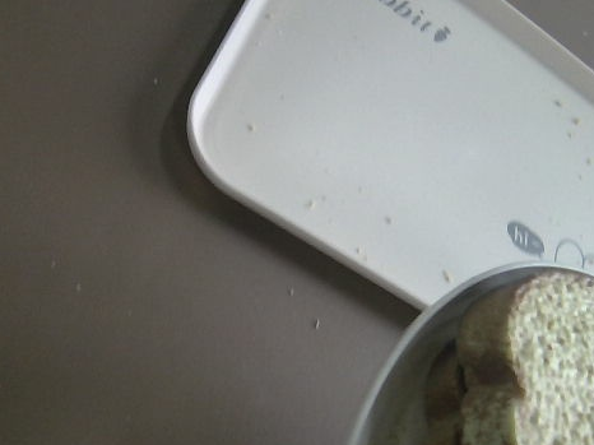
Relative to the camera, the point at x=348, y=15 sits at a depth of 350 mm.
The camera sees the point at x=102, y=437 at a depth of 220 mm.
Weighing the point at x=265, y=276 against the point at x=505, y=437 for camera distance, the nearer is the point at x=505, y=437.
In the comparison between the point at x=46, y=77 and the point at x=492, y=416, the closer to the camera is the point at x=492, y=416.
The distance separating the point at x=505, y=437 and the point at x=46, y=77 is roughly 230 mm.
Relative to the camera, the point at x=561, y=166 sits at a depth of 388 mm.
